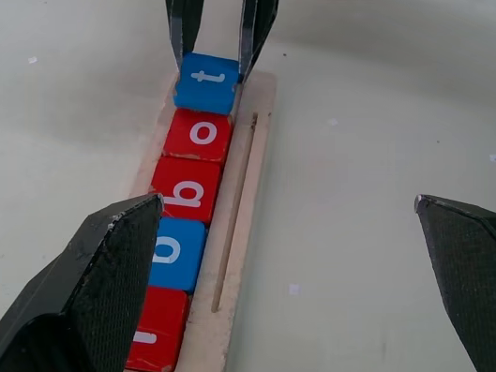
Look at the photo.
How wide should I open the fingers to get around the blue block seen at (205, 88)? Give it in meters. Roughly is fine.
0.03 meters.
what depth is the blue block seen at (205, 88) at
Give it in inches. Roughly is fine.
7 inches.
